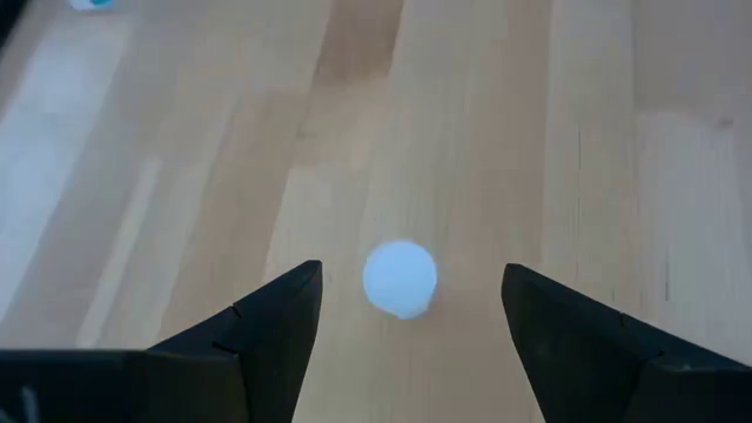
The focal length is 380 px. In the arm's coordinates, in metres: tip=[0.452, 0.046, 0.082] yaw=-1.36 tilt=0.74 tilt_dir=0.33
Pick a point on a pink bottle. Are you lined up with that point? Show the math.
Pink bottle: pixel (400, 277)
Where the gripper would land if lowered vertically: (416, 296)
Error right in the picture: about -0.006 m
Error up in the picture: about 0.006 m
Picture right, in the arm's axes = (cos(yaw), sin(yaw)) = (cos(-1.36), sin(-1.36)) = (0.209, -0.978)
Picture up, in the arm's axes = (-sin(yaw), cos(yaw)) = (0.978, 0.209)
Move = error right * picture right + error up * picture up = -0.006 * (0.209, -0.978) + 0.006 * (0.978, 0.209) = (0.005, 0.007) m
New position = tip + move = (0.452, 0.046) + (0.005, 0.007) = (0.457, 0.053) m
Distance to move = sqrt(0.005^2 + 0.007^2) = 0.009 m
Lined up (within 0.02 m)? 0.009 < 0.02, so yes
